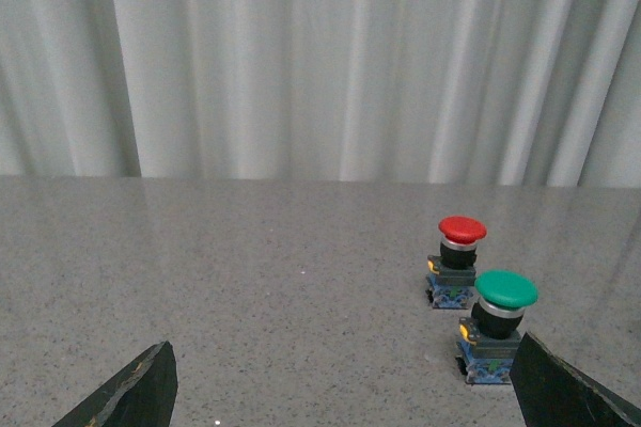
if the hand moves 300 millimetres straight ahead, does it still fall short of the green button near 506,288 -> Nope.
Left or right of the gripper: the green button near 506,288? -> Right.
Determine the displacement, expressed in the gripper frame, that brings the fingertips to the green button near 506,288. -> 120 millimetres to the right / 80 millimetres down / 142 millimetres forward.
